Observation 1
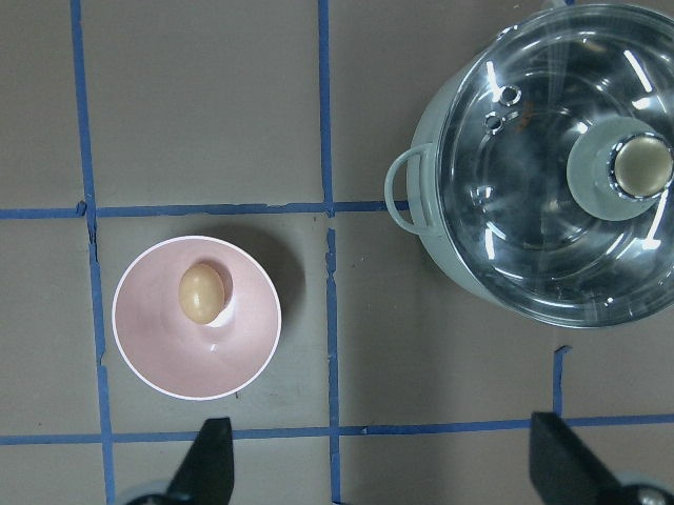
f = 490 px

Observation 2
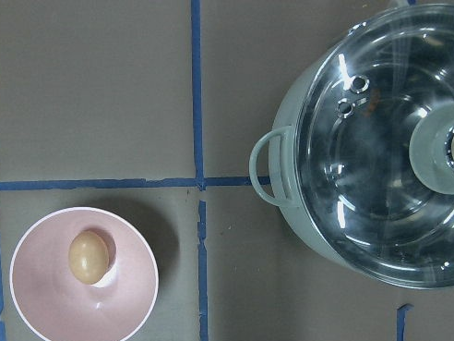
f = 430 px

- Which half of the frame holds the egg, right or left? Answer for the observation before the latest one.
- Left
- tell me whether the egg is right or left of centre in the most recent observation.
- Left
